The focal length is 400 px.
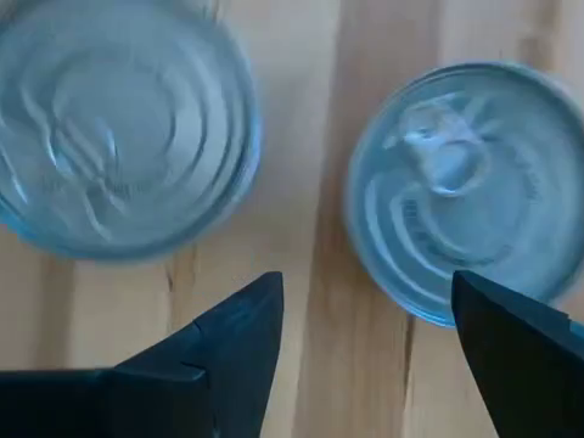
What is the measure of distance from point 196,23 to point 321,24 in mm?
49

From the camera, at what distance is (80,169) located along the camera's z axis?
12.5 cm

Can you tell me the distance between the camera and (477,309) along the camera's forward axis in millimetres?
86

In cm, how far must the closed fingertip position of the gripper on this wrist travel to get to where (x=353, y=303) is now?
5.1

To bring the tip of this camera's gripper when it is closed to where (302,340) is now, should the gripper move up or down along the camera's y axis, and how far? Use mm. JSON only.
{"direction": "down", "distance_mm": 30}

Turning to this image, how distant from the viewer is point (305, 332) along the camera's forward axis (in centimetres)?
15.7

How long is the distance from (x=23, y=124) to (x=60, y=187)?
0.070ft

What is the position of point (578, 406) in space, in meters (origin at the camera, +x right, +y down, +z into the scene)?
(0.043, 0.029, 0.055)

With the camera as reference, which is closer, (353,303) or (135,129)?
(135,129)

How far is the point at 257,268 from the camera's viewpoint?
15.7 centimetres

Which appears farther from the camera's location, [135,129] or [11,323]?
[11,323]

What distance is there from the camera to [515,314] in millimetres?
72

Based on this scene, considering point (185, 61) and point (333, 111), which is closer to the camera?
point (185, 61)

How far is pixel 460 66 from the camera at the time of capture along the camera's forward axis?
0.123 m

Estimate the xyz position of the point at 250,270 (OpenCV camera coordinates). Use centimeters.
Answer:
(-1.6, 2.0, 15.7)

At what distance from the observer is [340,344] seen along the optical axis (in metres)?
0.157

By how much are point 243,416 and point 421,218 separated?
7.7 cm

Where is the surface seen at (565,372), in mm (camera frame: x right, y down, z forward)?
(43, 24, 57)

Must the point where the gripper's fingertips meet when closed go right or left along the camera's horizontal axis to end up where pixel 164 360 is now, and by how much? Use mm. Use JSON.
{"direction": "left", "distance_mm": 42}

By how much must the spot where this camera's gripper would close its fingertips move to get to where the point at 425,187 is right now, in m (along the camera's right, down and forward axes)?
(0.019, -0.028, 0.014)

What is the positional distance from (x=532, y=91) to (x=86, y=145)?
0.458 feet

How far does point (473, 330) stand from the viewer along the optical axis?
0.287 feet

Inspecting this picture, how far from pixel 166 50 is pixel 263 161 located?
0.165ft

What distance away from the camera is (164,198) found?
0.409 ft

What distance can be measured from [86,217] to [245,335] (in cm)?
7.6
